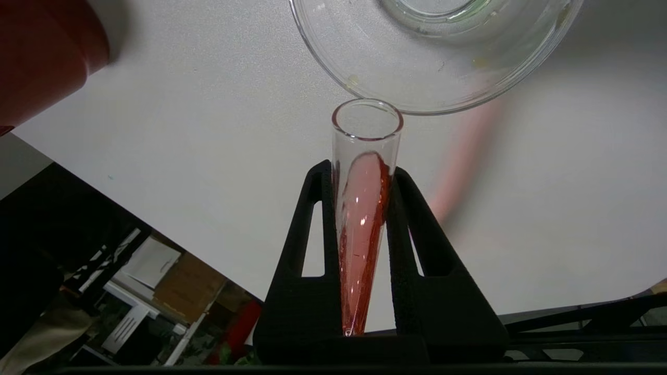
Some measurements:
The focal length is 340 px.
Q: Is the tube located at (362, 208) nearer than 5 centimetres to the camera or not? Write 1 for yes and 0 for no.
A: 0
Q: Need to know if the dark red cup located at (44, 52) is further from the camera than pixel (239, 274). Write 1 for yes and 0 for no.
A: 0
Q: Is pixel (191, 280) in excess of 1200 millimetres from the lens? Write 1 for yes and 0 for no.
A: 1
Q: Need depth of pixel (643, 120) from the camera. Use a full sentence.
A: From the viewpoint of this photo, pixel (643, 120) is 14.0 centimetres away.
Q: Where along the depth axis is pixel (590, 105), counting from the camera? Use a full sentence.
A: The z-distance from the camera to pixel (590, 105) is 14.4 centimetres.
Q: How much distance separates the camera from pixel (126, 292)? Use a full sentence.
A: The distance between the lens and pixel (126, 292) is 222.4 centimetres.
